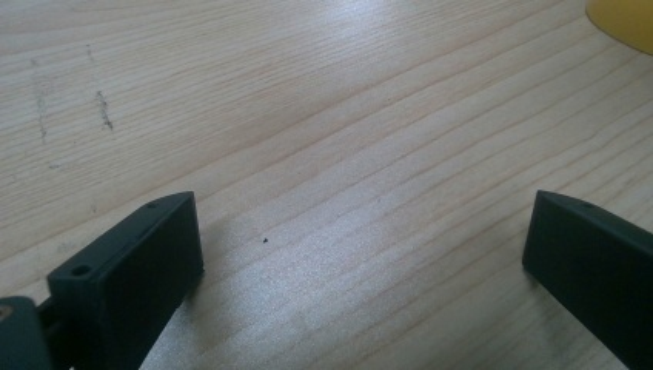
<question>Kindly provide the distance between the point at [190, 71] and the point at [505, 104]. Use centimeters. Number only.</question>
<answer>13.9</answer>
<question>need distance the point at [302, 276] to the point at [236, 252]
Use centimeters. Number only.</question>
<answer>2.4</answer>
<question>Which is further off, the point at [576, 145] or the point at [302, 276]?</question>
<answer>point at [576, 145]</answer>
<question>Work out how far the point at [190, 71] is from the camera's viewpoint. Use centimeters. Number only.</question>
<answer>14.9</answer>
